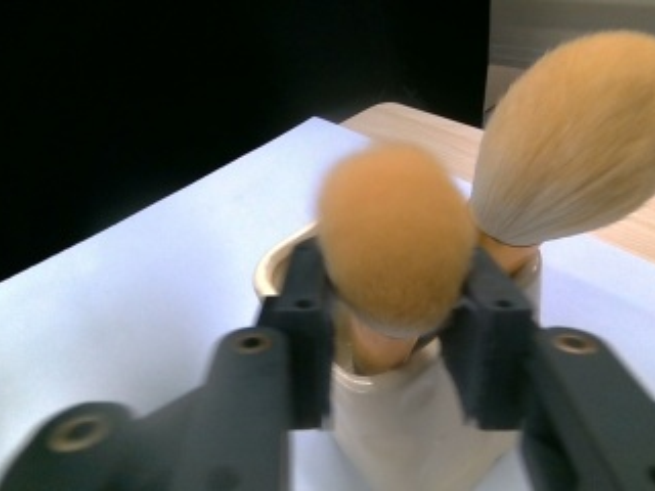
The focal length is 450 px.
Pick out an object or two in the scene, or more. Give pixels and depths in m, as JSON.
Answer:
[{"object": "taller brush", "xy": [588, 131], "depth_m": 0.090}, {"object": "shorter brush", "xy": [396, 240], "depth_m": 0.086}]

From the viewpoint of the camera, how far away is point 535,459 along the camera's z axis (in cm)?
6.9

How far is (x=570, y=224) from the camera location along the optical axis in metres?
0.103

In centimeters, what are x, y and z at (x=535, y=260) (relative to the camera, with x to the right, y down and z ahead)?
(6.1, 0.5, 12.9)

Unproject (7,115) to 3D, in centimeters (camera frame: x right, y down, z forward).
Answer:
(-56.2, -22.9, 79.8)

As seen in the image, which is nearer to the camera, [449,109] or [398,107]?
[398,107]

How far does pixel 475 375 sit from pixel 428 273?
0.020m

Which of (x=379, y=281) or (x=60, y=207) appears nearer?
(x=379, y=281)

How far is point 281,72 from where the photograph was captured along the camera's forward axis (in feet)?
3.299

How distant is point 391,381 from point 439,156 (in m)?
0.353

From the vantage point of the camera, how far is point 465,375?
83mm

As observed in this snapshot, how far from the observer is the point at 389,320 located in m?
0.087

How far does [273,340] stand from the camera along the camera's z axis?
72 millimetres

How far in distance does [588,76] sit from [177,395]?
0.262m

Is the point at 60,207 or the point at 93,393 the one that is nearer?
the point at 93,393

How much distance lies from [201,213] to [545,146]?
0.369 metres

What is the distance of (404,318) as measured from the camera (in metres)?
0.087

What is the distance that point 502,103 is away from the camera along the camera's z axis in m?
0.107
